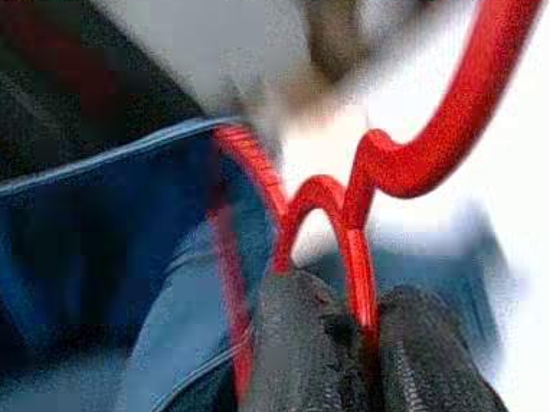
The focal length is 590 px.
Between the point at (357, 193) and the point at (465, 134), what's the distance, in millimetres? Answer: 29 millimetres.
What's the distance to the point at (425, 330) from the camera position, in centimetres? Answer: 7.4 centimetres.
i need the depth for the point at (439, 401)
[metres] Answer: 0.063 metres.
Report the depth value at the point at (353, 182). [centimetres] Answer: 9.0 centimetres.
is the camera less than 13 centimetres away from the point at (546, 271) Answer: No.
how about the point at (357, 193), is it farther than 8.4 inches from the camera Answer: No.
